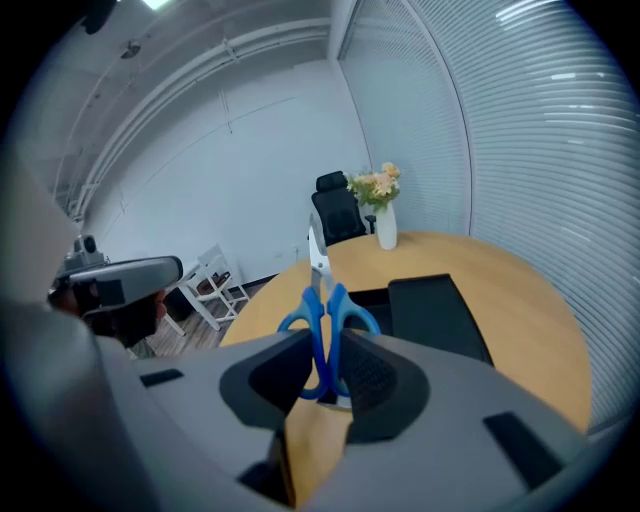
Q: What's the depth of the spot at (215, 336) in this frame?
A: Close to 139.6 cm.
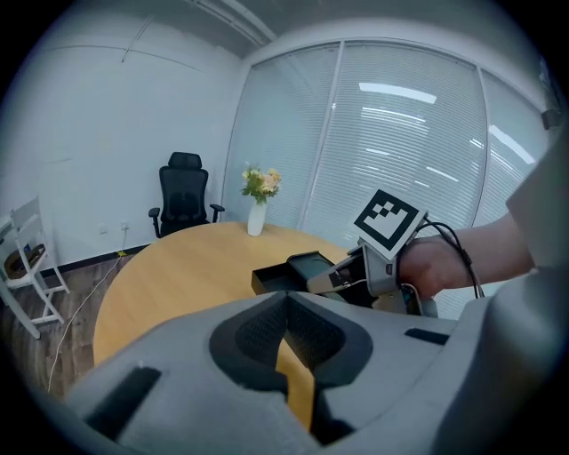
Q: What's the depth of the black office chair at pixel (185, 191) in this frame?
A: Close to 124.7 cm.
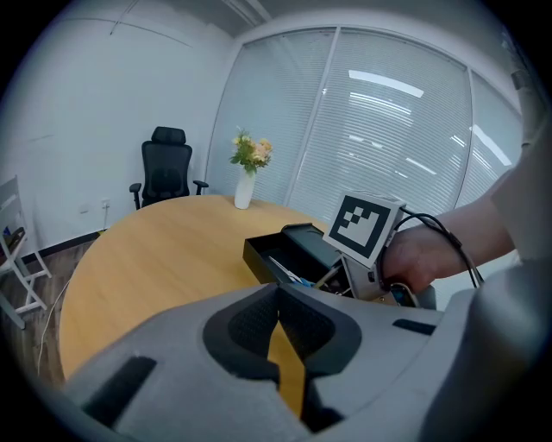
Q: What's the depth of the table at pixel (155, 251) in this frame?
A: Close to 22.7 cm.
